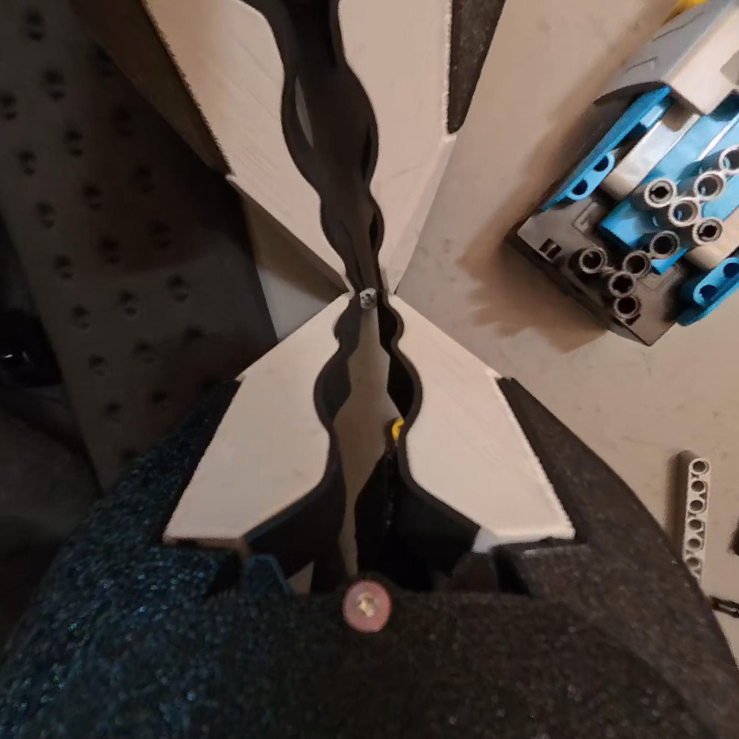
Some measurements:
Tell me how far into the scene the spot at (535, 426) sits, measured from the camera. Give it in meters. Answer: 0.08
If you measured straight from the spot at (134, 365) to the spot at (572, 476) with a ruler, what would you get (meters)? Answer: 0.17
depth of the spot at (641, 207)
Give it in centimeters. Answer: 11
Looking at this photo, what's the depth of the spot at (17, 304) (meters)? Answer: 0.17
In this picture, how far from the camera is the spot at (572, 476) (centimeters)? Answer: 7
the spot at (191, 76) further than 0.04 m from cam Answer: yes
